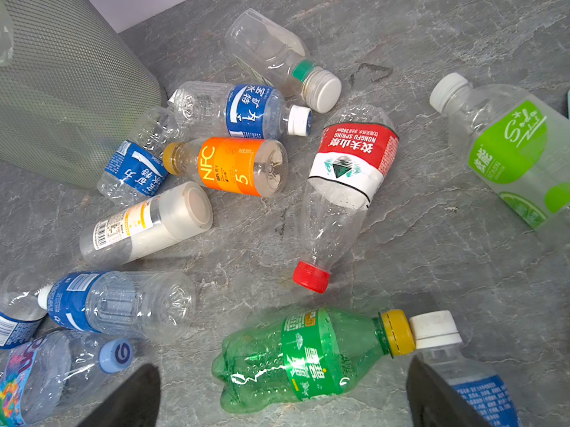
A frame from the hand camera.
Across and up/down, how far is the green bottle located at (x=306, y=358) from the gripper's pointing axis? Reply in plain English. Move the gripper 1.9 cm to the right and 9.8 cm down.
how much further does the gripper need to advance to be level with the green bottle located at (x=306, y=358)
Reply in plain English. That'd be 8.4 cm.
